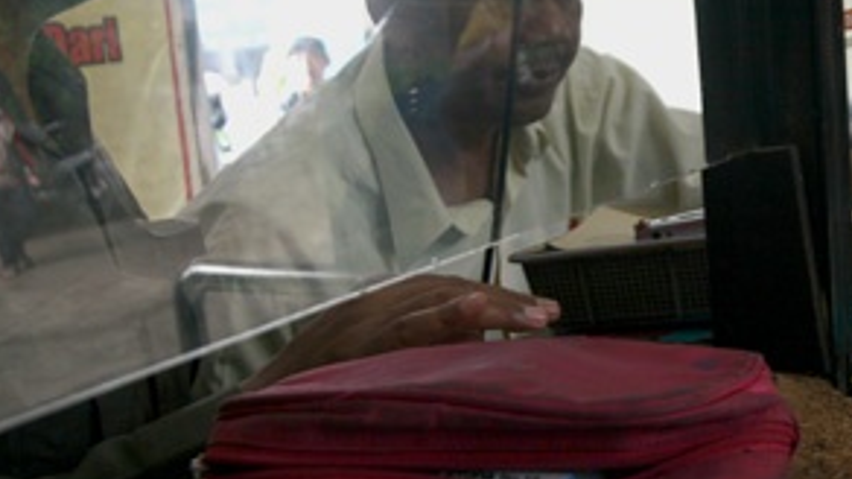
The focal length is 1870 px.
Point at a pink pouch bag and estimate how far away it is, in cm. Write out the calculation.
Location: (503, 448)
Opposite edges: (199, 471), (795, 430)
Apparent size = √((795 - 199)² + (471 - 430)²) = 597 px
Physical size ≈ 25.9 cm
Depth = focal length · physical size / apparent size = 1870 · 25.9 / 597 = 81.1 cm
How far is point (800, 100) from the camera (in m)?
1.034
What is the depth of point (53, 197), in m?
0.768
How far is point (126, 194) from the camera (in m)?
0.796
